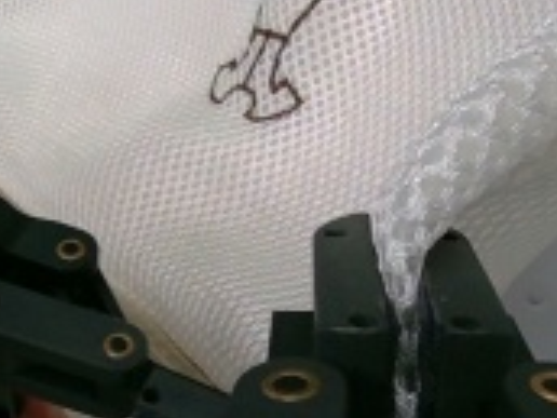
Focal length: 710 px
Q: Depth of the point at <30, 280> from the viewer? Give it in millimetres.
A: 141 mm
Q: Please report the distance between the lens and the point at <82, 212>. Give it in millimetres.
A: 244 mm
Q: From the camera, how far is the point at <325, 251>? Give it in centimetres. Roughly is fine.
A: 11 cm
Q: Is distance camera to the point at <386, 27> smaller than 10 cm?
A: no
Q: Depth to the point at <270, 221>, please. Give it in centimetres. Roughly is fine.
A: 21 cm
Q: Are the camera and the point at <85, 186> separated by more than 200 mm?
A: yes
